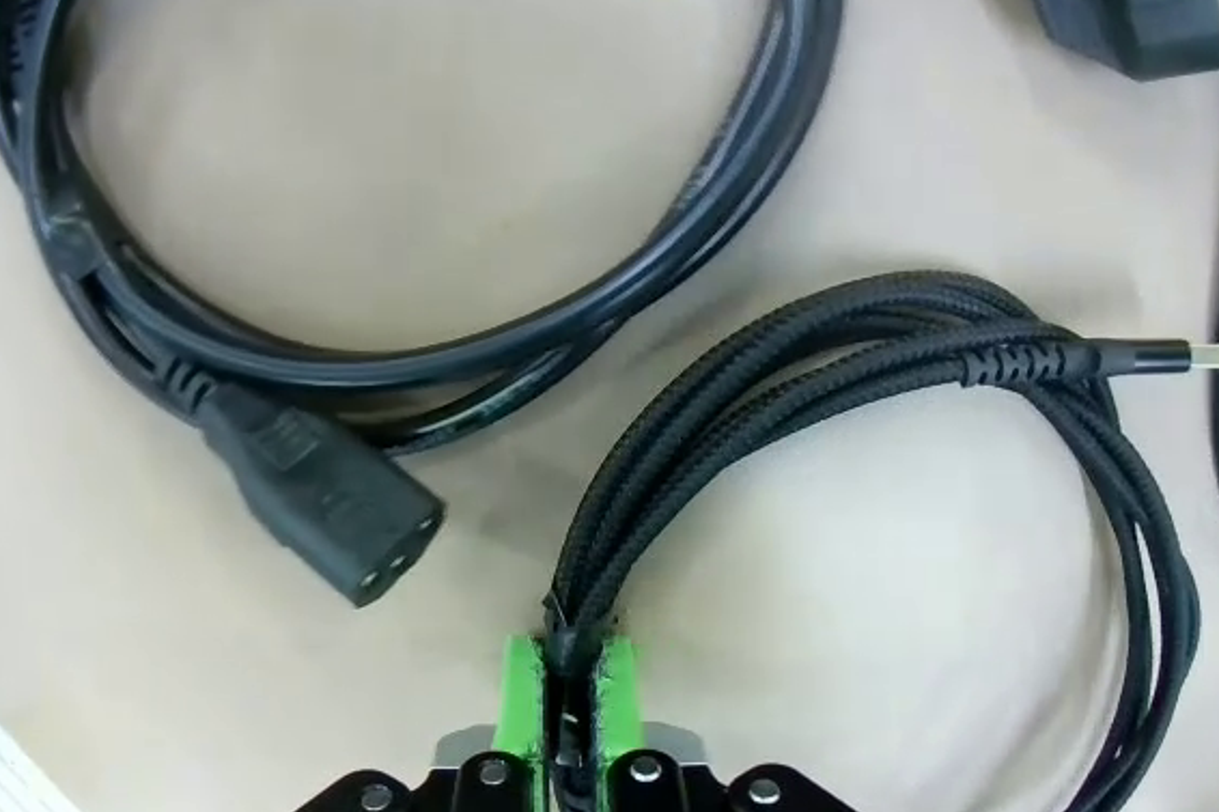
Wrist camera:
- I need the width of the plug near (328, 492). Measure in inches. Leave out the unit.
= 0.9
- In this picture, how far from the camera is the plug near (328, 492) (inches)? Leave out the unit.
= 4.9
